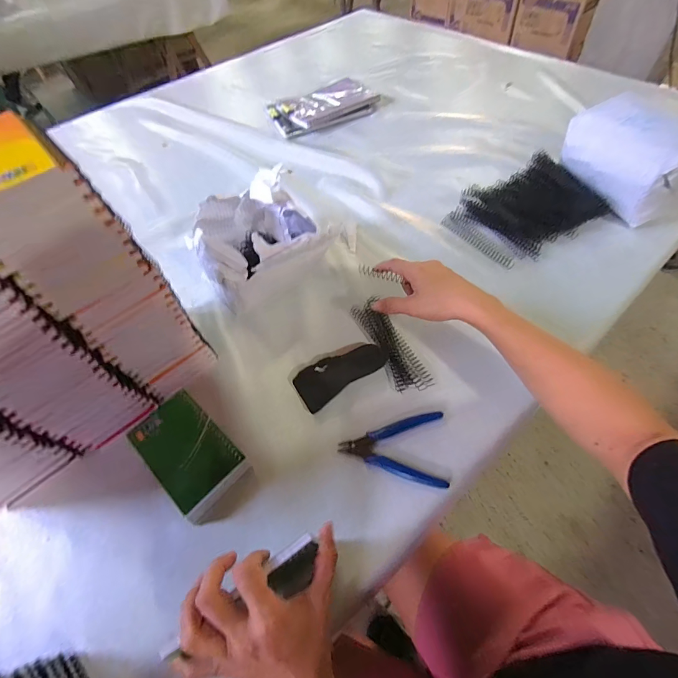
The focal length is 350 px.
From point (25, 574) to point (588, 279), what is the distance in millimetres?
780

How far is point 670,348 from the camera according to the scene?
1254 millimetres

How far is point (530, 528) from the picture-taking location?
100.4 centimetres

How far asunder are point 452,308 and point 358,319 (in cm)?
15.2

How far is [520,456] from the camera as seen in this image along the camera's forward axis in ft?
3.520

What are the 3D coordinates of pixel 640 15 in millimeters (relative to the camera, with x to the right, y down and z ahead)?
(877, -935, 1015)

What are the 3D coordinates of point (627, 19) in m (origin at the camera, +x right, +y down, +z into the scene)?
(0.859, -0.947, 1.043)

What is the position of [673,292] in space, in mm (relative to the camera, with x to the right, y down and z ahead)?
(1351, -185, 1363)

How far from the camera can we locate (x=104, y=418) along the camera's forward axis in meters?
0.409

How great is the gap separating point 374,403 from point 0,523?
43.5cm

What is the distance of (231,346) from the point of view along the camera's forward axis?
51.3cm

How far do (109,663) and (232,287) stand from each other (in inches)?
15.96

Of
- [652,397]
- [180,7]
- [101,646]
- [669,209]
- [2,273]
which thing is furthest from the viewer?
[180,7]

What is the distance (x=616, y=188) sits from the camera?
1.700 ft

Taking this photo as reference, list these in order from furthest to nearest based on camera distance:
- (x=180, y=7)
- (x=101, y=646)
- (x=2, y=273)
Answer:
(x=180, y=7), (x=101, y=646), (x=2, y=273)

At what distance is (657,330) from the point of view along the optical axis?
4.260 feet

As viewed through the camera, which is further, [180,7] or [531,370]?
[180,7]

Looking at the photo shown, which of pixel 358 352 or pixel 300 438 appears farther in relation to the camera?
pixel 358 352

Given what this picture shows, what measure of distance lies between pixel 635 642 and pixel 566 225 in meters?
0.536

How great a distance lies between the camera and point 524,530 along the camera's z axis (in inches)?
39.57

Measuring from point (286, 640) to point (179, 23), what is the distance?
100.52 inches

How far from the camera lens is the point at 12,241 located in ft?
0.871
